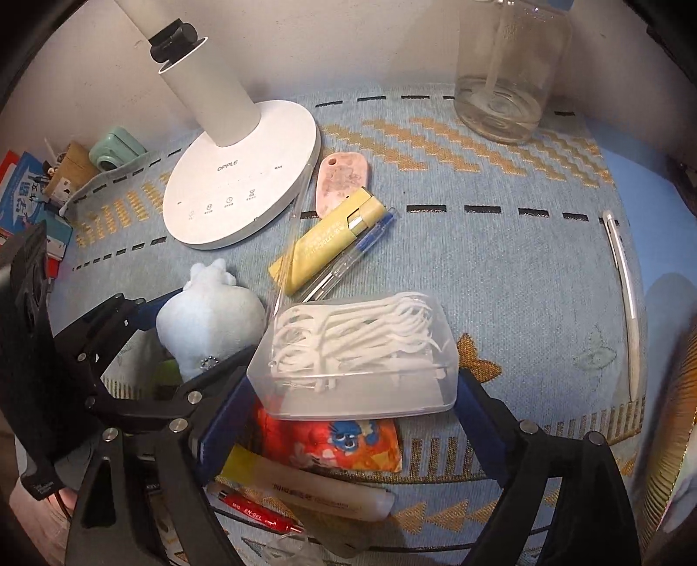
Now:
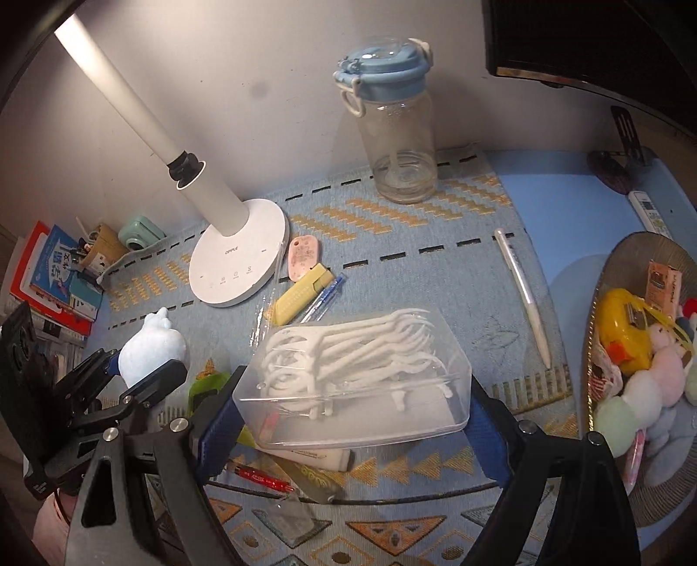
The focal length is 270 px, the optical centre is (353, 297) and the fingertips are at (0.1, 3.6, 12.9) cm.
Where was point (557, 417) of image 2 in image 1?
[623, 455]
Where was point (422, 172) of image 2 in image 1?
[516, 108]
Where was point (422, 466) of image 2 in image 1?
[482, 513]
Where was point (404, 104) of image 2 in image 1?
[539, 10]
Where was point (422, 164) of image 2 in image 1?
[517, 100]
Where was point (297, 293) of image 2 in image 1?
[325, 236]
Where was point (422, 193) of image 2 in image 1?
[516, 136]
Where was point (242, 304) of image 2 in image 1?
[235, 246]
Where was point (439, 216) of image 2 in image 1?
[539, 170]
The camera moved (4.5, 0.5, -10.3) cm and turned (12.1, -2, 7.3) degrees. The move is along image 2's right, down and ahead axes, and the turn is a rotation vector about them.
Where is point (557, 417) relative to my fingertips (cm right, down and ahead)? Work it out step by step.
Match in image 1: (623, 455)
Lens distortion: too large to triangulate
Estimated depth ≈ 16.4 cm
Right of the camera ≈ 17.4 cm
Down from the camera ≈ 10.2 cm
Offset = (right, down, depth) - fingertips = (17.4, 10.2, 16.4) - (0.1, 3.6, 12.9) = (17.3, 6.6, 3.5) cm
Is that point where the fingertips would close? no
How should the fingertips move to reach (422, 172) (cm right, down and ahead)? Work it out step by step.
Match in image 1: (516, 108)
Lens distortion: too large to triangulate
Estimated depth ≈ 26.1 cm
Right of the camera ≈ 7.4 cm
Down from the camera ≈ -13.5 cm
Offset = (right, down, depth) - fingertips = (7.4, -13.5, 26.1) - (0.1, 3.6, 12.9) = (7.3, -17.1, 13.2) cm
Is that point where the fingertips would close? no
